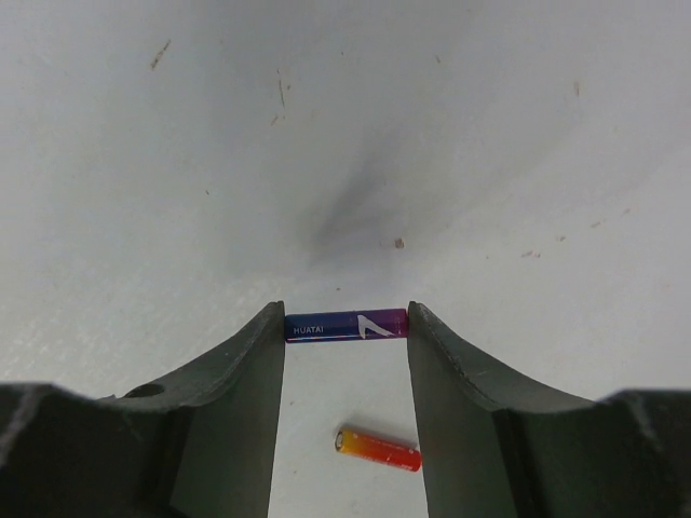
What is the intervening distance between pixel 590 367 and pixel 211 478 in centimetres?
19.9

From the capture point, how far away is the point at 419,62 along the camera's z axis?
14.4cm

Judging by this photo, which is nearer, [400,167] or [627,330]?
[400,167]

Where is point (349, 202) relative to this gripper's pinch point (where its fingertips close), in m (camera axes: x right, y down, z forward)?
(0.001, -0.039, 0.010)

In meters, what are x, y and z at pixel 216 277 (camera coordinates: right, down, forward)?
(-0.052, 0.006, 0.163)

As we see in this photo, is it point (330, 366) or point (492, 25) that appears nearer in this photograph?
point (492, 25)

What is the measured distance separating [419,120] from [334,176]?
37mm

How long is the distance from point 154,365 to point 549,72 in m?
0.19

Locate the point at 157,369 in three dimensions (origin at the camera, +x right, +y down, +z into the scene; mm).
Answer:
(-81, 45, 175)

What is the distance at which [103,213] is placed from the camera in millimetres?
148

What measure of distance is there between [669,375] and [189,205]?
0.806ft

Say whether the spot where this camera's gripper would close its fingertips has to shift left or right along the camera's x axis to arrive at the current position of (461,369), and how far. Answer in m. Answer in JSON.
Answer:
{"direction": "right", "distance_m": 0.024}

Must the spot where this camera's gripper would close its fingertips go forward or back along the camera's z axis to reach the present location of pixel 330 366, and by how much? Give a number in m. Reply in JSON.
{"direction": "forward", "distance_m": 0.037}

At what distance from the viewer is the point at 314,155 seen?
151 millimetres

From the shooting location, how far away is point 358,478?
0.21m

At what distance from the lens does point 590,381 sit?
0.691ft

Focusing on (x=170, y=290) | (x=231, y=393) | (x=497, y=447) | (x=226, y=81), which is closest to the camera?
(x=497, y=447)

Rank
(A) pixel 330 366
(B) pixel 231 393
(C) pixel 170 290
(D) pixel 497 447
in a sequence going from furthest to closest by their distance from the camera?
(A) pixel 330 366
(C) pixel 170 290
(B) pixel 231 393
(D) pixel 497 447

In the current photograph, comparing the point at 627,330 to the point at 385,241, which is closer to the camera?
the point at 385,241

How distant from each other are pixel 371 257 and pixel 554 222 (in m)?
0.08

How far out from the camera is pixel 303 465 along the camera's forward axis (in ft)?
0.68

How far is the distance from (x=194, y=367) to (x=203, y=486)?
0.03 metres

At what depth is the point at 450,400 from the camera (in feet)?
0.27

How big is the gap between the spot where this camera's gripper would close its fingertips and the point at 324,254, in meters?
0.03

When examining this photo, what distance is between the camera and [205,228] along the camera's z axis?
0.510 ft

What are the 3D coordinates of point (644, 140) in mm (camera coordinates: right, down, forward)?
(117, -48, 166)

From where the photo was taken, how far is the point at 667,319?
7.96 inches
